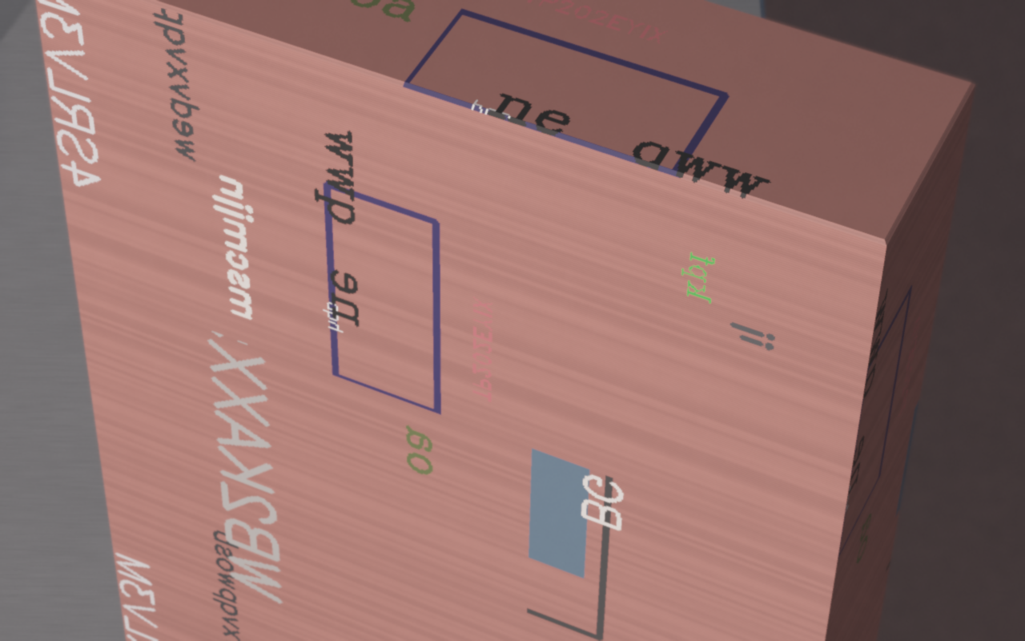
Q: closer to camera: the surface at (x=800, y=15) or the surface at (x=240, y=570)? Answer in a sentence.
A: The surface at (x=240, y=570) sits closer.
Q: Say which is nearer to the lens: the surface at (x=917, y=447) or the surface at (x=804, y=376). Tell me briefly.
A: Closer: the surface at (x=804, y=376)
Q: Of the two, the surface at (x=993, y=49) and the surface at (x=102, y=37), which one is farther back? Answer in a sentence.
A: The surface at (x=993, y=49) is further away.
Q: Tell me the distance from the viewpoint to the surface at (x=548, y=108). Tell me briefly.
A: 0.561 m or so.
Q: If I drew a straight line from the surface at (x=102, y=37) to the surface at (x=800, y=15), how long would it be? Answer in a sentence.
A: It comes to 1.652 m.
